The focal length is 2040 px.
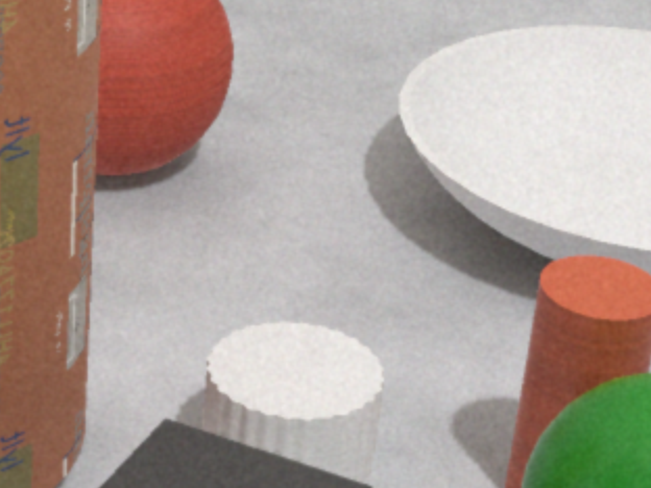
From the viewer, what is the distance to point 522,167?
59.4 centimetres

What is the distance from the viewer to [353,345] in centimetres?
46.5

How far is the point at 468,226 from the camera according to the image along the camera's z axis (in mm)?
568

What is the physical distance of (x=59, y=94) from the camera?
1.276ft

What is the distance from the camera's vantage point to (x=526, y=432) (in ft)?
1.46
